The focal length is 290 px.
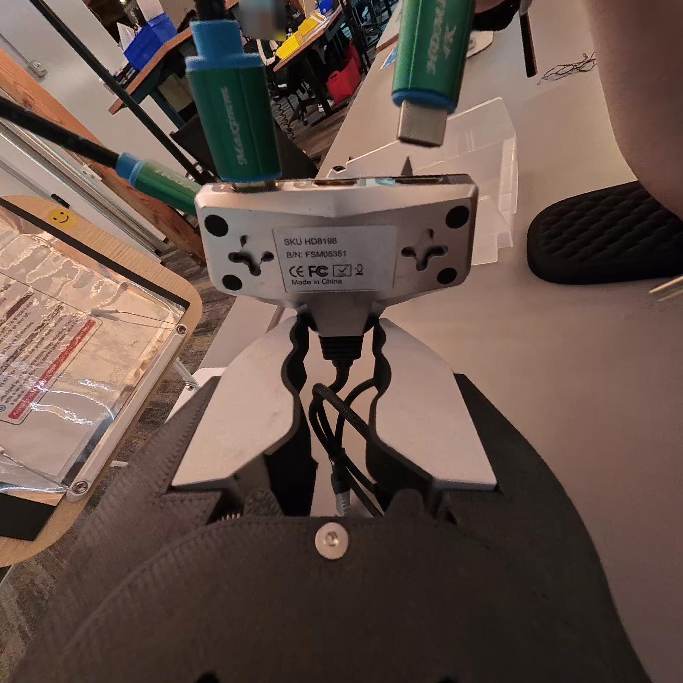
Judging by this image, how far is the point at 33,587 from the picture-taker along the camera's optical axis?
1.599 metres

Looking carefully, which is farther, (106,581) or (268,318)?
(268,318)

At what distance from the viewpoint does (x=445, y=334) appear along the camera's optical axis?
34.0cm

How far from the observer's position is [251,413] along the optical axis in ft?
0.260

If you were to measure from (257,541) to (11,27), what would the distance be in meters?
6.064

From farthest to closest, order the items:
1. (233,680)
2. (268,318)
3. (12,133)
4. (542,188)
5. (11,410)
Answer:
(12,133) → (268,318) → (542,188) → (11,410) → (233,680)

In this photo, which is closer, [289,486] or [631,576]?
[631,576]

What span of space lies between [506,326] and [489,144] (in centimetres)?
29.4

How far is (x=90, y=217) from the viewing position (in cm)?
322.3

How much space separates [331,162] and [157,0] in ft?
5.889

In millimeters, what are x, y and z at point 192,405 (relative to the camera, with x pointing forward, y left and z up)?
(82, 43, -18)

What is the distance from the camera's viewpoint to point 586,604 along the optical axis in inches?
1.80

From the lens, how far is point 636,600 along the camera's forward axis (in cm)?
17.4

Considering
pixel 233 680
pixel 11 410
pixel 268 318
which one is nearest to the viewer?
pixel 233 680

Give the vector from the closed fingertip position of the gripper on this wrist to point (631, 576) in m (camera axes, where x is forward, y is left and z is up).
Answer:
(0.036, -0.182, -0.157)

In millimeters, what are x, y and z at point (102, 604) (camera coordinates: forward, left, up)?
(44, 36, -40)

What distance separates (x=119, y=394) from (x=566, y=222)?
1.780 ft

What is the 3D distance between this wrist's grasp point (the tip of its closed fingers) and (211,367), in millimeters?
478

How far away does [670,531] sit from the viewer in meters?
0.182

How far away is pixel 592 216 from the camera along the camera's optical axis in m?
0.308

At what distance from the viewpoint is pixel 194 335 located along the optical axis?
2283 millimetres

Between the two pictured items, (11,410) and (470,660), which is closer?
(470,660)

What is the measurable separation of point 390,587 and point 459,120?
0.531 m

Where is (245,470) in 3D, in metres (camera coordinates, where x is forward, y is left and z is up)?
(0.065, 0.022, -0.029)

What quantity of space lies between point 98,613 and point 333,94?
503.7 centimetres

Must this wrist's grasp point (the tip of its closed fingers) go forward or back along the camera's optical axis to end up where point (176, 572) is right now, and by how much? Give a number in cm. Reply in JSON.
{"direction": "back", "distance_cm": 9.8}

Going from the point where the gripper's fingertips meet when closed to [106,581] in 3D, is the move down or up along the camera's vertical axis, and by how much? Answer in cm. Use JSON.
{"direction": "down", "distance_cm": 5.0}
